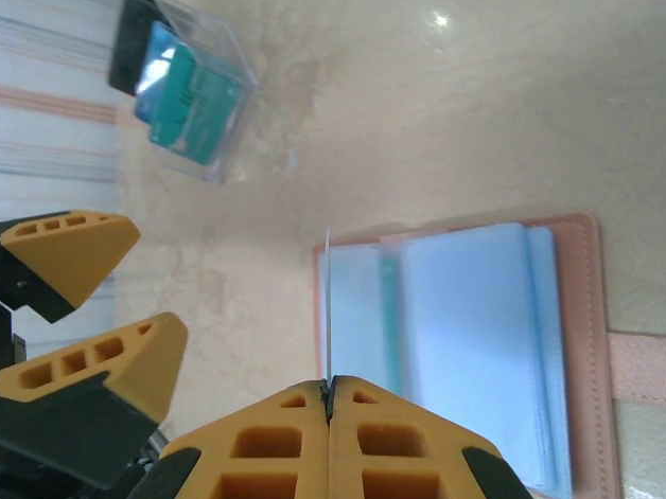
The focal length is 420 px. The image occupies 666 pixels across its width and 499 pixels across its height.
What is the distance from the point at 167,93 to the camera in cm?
33.4

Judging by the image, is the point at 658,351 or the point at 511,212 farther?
the point at 511,212

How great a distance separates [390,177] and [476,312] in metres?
0.085

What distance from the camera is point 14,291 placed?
0.225 metres

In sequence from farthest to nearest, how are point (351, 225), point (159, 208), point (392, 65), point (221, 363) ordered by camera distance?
point (159, 208) → point (221, 363) → point (351, 225) → point (392, 65)

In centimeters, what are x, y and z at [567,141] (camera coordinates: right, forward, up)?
(8.5, 15.1, 3.9)

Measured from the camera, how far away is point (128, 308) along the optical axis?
0.636 metres

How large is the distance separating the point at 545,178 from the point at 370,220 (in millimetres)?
94

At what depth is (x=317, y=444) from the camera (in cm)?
6.4

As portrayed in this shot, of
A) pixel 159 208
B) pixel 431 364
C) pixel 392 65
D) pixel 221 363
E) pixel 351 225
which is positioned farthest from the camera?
pixel 159 208

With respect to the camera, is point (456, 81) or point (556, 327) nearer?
point (556, 327)

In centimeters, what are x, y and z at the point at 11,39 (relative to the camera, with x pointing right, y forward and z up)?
(-50.9, 65.1, 33.2)

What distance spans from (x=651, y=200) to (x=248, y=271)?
26.9 cm

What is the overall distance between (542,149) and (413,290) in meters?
0.080

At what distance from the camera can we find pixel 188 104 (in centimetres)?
33.9

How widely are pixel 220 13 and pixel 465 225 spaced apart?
326 millimetres

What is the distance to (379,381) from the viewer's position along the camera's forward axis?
213mm

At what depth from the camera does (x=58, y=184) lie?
2.314 feet

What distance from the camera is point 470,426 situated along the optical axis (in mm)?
169

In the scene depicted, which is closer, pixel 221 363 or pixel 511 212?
pixel 511 212

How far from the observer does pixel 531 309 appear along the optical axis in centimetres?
15.0

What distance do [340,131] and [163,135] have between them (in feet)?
0.623

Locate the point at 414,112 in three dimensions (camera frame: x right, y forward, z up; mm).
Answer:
(40, 206, 68)
